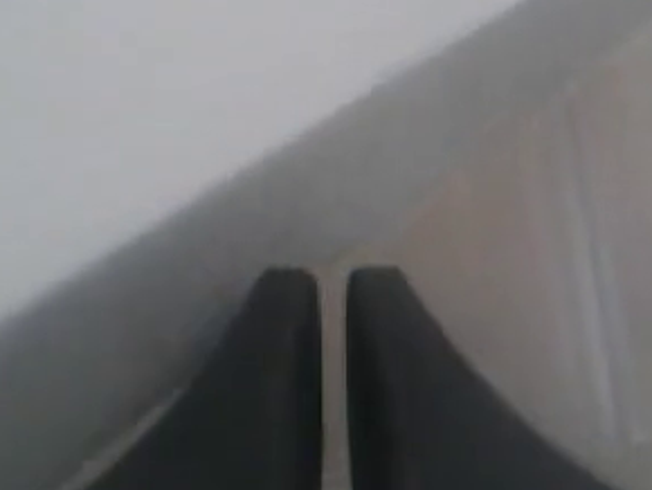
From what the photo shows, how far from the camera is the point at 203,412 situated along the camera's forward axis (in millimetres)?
85

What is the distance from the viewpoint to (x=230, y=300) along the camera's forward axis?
0.440ft

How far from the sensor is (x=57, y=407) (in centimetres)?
11.9

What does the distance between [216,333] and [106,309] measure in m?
0.02

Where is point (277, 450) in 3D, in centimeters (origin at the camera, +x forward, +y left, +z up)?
(8.0, 0.3, -1.4)

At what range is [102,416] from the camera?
12.3cm

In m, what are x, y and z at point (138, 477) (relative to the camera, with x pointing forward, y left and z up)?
(0.076, 0.012, -0.015)

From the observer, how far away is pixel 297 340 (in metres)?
0.10

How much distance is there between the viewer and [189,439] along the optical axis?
82 mm

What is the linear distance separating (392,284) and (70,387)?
0.120 ft

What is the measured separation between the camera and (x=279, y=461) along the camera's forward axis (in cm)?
7.9

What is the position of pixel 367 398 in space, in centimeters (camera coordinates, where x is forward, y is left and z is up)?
(9.1, -0.3, -1.2)

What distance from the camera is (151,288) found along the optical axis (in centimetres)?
12.6

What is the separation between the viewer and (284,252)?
0.459ft
